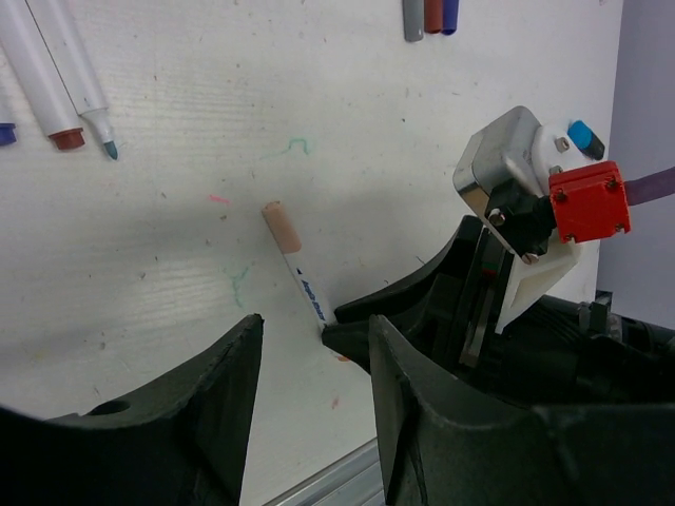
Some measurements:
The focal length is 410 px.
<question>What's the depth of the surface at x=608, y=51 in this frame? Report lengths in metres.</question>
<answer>The surface at x=608, y=51 sits about 0.550 metres away.</answer>
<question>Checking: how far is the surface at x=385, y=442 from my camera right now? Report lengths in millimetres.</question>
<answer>That's 104 millimetres.</answer>
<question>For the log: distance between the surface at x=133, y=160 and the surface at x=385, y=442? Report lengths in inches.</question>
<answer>They're about 6.5 inches apart.</answer>
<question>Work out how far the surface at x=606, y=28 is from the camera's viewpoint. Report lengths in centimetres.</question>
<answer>The camera is 53.8 centimetres from the surface at x=606, y=28.</answer>
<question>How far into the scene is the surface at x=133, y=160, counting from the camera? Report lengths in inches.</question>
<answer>Estimated at 7.4 inches.</answer>
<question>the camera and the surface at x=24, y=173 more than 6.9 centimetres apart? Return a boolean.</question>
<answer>true</answer>
